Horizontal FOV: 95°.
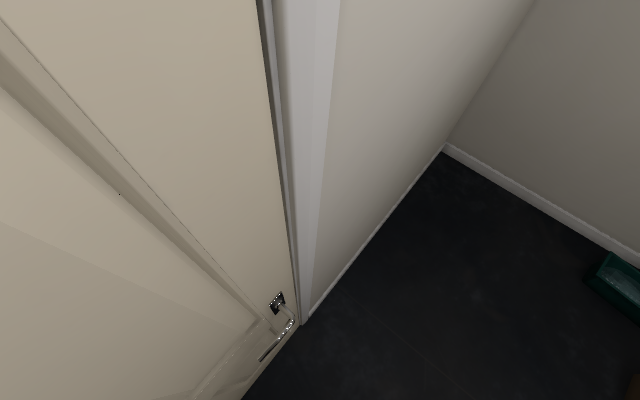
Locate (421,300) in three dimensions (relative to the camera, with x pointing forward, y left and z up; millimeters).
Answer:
(1730, -598, -592)

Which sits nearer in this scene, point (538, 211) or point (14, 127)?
point (14, 127)

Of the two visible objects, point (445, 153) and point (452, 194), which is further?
point (445, 153)

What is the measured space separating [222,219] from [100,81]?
164mm

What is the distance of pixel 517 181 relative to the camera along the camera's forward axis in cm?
204.8

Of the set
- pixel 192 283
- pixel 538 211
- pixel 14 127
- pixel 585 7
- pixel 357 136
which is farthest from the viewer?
pixel 538 211

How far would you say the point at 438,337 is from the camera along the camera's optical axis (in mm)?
1638

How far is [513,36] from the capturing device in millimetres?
1497

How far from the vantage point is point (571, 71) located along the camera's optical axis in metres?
1.441

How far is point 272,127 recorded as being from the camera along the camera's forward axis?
9.81 inches

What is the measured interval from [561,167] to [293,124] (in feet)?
7.045

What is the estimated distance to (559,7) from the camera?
1315 millimetres

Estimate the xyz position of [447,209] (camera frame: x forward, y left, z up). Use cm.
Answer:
(203.5, -88.4, -6.6)

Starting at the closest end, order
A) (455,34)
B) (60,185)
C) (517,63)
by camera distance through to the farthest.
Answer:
(60,185)
(455,34)
(517,63)

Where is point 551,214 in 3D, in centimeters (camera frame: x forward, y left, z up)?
(203.4, -160.4, -10.0)

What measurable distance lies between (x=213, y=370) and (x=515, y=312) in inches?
69.83

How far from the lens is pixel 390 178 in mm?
1016

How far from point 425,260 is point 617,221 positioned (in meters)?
1.176

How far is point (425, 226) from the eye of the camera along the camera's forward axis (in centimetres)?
196.4

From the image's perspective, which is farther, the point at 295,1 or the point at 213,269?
the point at 213,269

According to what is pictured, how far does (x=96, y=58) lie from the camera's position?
4.64 inches

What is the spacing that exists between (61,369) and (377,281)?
5.518ft

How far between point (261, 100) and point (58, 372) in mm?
255
